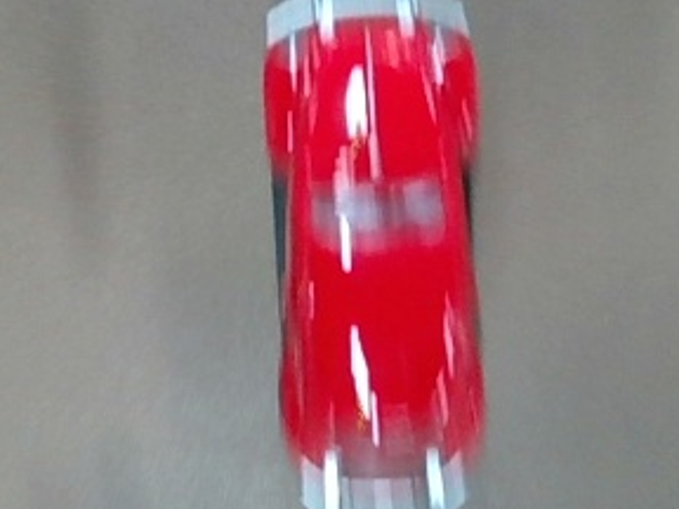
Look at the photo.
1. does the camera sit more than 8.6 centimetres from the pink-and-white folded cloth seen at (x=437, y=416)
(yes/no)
This image doesn't seem to have a pink-and-white folded cloth in it.
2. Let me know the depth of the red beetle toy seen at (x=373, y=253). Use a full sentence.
The red beetle toy seen at (x=373, y=253) has a depth from the camera of 16.8 centimetres.
